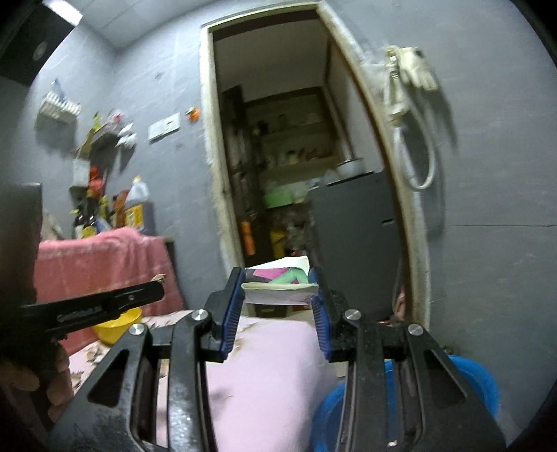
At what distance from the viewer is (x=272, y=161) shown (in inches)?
80.97

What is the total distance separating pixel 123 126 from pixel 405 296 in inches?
64.20

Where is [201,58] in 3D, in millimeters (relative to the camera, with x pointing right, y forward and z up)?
(-375, 812, 834)

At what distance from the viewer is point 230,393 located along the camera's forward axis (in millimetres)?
182

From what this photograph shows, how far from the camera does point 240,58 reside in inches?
53.95

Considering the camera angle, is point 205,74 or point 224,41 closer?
point 205,74

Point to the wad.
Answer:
(159,277)

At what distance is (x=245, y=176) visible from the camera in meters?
1.621

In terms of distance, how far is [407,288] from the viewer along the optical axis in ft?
2.471

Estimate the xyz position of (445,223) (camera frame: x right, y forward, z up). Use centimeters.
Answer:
(64.2, 61.4, -0.9)

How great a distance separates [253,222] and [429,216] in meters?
1.183

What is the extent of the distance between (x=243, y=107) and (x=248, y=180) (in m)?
0.681

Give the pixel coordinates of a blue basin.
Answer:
[480,381]

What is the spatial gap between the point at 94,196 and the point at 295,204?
157.3cm

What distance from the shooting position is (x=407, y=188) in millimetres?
684

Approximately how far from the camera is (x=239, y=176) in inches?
63.85

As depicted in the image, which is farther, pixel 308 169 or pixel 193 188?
pixel 308 169

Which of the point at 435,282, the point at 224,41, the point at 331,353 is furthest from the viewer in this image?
the point at 224,41

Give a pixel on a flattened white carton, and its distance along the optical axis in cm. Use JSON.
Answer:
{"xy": [280, 286], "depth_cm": 10.0}

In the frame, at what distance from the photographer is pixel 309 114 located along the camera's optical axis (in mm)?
2001
